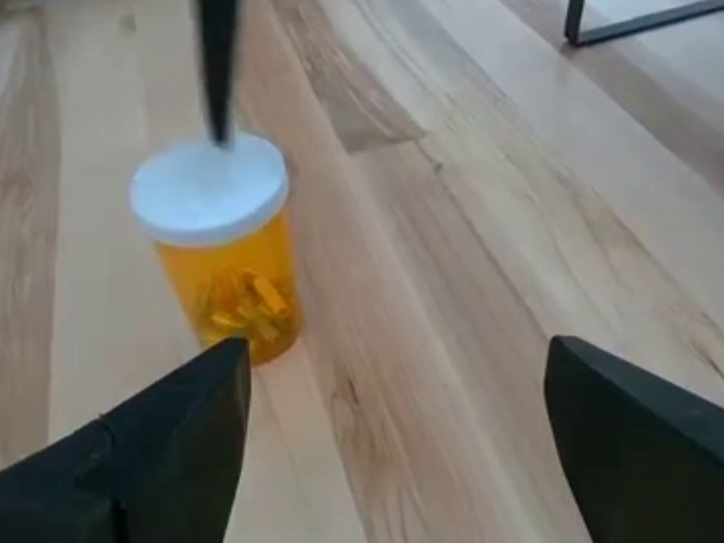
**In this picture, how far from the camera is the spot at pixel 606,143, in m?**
around 0.293 meters

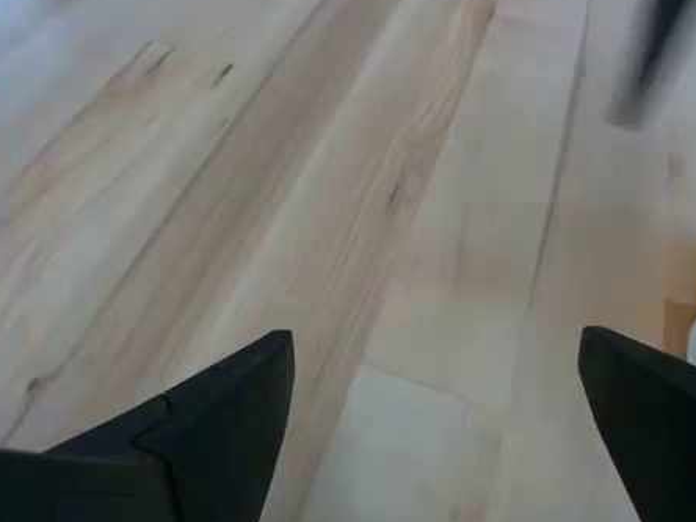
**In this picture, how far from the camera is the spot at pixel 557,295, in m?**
around 0.160 meters

